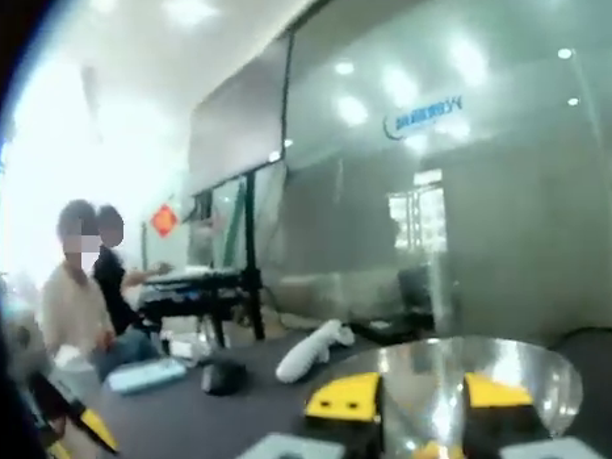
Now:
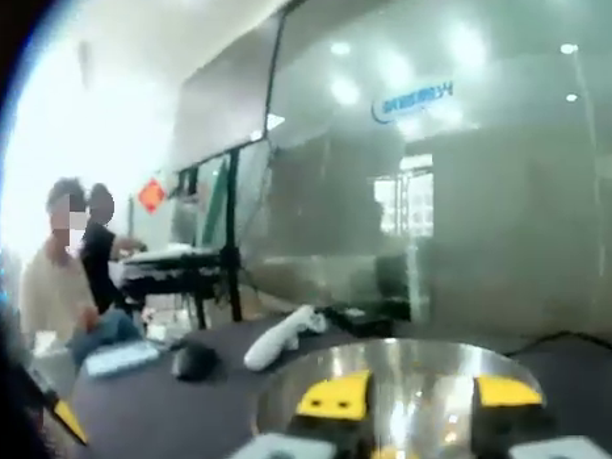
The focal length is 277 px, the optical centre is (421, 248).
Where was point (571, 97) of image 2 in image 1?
[573, 101]
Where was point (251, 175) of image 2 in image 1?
[268, 197]
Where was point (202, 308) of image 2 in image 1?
[221, 329]
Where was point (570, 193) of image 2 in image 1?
[581, 195]
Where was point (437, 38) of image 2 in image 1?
[441, 53]
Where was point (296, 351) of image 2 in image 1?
[326, 363]
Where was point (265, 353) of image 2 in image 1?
[297, 366]
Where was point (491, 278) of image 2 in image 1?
[512, 283]
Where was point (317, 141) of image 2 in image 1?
[330, 160]
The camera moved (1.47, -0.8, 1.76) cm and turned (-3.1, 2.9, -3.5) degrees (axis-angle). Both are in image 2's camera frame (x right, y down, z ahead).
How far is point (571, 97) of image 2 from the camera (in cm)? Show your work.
Match in image 1: (573, 101)
Lens distortion: too large to triangulate
Depth by eye ≈ 43.3 cm
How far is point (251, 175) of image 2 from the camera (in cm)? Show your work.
Match in image 1: (268, 197)
Lens distortion: too large to triangulate
Depth by eye ≈ 101.3 cm
